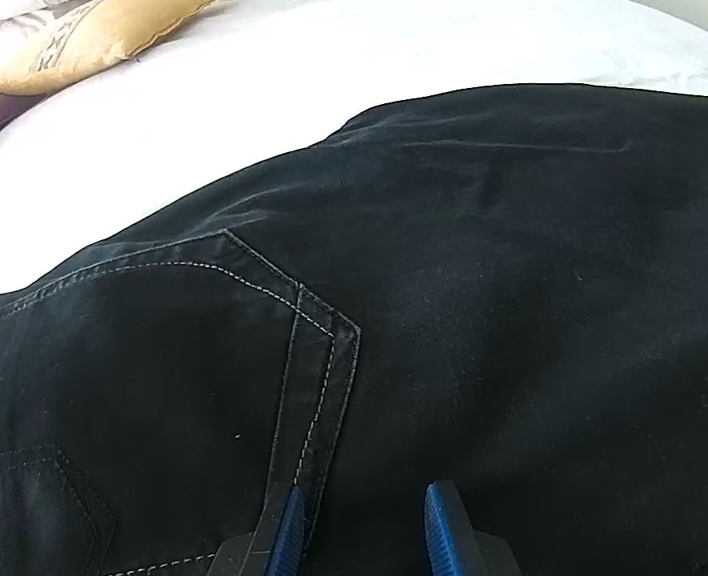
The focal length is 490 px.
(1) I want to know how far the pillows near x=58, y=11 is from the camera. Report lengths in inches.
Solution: 43.7 inches
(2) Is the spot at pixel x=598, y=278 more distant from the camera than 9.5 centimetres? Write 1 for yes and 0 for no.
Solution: 1
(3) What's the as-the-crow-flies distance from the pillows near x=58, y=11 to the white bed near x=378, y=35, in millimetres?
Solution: 1209 millimetres
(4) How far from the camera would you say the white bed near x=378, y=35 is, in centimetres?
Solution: 52.9 centimetres
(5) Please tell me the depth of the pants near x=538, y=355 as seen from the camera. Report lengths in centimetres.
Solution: 14.1 centimetres
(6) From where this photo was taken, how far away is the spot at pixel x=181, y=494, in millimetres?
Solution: 125 millimetres
